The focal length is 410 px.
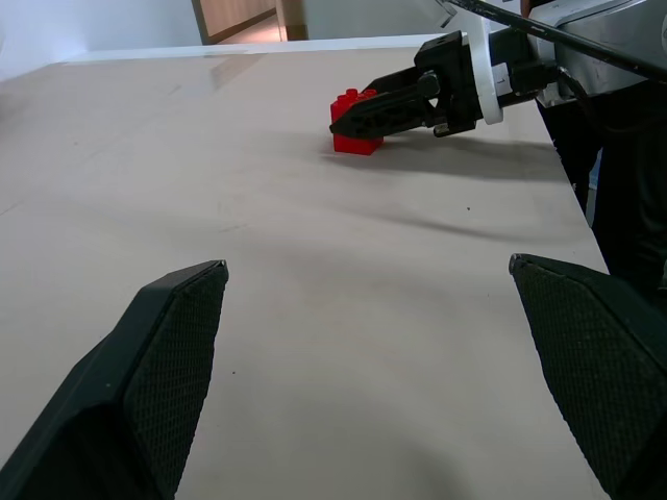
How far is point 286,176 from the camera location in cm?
29.4

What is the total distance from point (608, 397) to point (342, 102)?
26.7cm

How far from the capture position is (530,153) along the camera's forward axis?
292 millimetres

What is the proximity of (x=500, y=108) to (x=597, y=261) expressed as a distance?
0.113 meters

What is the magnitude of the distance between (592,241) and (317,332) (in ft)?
0.501

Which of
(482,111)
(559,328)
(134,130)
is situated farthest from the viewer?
(134,130)

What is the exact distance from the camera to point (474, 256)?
0.210 metres

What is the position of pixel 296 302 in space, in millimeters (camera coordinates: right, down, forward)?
(-17, 24, 192)

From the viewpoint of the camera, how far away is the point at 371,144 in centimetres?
30.6

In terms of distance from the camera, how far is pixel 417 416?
0.143 meters

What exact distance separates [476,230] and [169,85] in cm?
47.2

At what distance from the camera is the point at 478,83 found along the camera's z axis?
0.247m

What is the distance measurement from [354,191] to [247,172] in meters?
0.087

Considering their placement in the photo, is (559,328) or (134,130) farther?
(134,130)

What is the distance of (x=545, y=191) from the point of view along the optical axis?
0.826 ft

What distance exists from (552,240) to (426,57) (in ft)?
0.451

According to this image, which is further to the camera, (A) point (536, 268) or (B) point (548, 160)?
(B) point (548, 160)

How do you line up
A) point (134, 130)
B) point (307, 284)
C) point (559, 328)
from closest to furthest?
point (559, 328) → point (307, 284) → point (134, 130)

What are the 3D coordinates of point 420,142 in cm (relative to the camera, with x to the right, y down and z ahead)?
(6.8, -8.6, 32.0)

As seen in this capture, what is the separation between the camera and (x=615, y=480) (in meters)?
0.065

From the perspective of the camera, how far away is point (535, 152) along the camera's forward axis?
29.3 cm

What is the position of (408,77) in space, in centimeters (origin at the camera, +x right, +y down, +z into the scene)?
(5.1, -12.0, 28.0)

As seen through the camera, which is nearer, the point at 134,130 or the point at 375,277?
the point at 375,277
